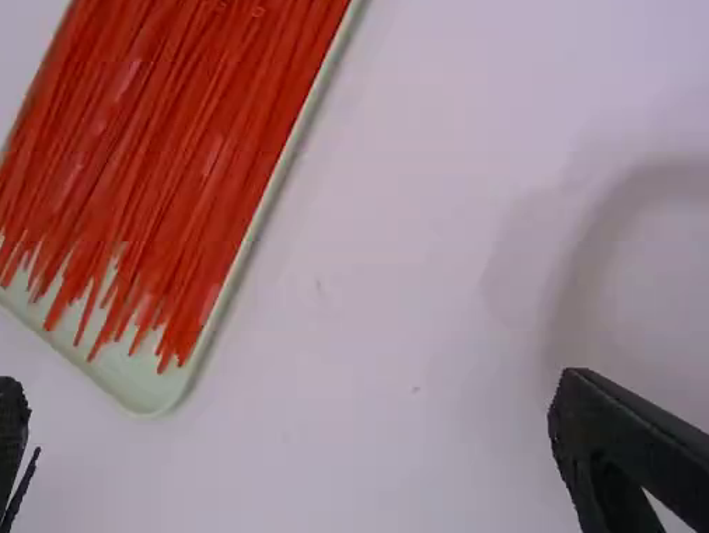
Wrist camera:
### What is the lateral distance, with direction, from the gripper tips to the tray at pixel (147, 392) (cm)? Number only. Positive means right.
-9.1

### I need the approach-axis distance from the fingertips to the tray. In cm, please. Number only.
19.1

